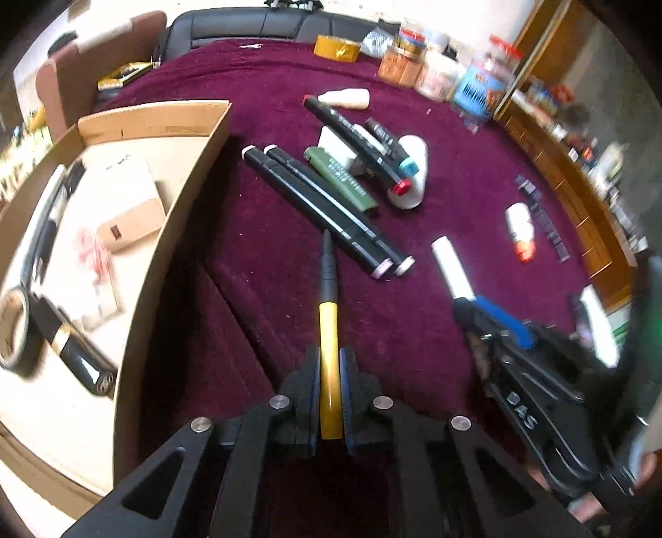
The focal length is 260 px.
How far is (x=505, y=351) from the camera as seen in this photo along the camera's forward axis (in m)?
0.11

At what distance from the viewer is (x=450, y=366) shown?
0.483 ft

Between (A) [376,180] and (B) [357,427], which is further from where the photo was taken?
(A) [376,180]

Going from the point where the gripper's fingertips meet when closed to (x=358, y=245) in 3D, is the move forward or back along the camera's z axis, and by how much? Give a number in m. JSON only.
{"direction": "forward", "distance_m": 0.027}

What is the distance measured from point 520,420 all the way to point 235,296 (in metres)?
0.15

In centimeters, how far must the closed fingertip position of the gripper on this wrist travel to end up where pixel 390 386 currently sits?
4.3

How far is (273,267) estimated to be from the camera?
0.15 meters

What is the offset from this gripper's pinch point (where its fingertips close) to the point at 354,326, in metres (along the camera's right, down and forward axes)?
(0.016, -0.011, 0.014)

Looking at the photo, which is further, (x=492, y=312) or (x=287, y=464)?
(x=492, y=312)

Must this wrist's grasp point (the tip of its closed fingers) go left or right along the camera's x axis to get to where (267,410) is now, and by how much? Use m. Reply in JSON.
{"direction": "left", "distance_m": 0.019}

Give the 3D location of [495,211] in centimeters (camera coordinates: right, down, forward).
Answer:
(20.5, -9.0, 25.0)

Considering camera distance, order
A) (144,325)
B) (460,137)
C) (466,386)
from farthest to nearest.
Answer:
(460,137)
(466,386)
(144,325)

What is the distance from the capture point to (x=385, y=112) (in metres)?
0.30

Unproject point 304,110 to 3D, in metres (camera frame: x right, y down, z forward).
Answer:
(-0.027, -0.208, 0.250)

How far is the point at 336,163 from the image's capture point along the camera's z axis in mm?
192

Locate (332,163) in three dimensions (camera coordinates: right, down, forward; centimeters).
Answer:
(0.4, -10.0, 19.0)

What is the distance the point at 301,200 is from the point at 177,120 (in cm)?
15.6

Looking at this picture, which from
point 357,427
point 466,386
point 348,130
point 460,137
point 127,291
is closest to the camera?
point 357,427

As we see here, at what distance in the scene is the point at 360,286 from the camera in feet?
0.52

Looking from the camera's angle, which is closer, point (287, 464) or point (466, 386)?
point (287, 464)

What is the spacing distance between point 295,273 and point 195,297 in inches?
2.36

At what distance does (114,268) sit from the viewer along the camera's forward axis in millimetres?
115

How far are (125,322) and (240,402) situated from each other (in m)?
0.08

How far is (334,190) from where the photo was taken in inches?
6.84

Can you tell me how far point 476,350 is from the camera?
148 mm

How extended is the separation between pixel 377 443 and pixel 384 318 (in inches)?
3.71

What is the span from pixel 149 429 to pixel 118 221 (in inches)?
4.50
